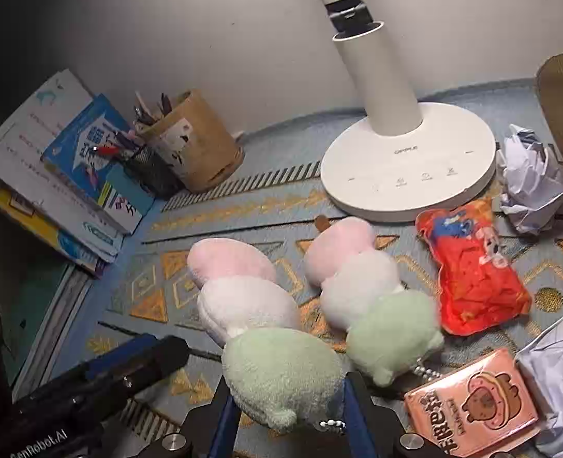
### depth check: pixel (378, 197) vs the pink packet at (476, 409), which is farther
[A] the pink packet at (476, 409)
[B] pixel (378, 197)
B

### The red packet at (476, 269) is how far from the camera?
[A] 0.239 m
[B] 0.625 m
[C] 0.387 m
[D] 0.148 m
D

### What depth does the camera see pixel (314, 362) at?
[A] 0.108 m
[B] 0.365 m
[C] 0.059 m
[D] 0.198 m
A

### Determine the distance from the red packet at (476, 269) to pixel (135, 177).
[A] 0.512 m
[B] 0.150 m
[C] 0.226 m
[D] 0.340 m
A

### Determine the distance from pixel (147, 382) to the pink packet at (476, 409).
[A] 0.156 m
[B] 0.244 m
A

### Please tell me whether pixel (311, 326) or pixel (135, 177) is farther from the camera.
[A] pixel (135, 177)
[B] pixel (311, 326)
A

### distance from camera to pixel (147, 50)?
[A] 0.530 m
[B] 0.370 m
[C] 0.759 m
B

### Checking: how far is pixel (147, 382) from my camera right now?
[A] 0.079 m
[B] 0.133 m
B

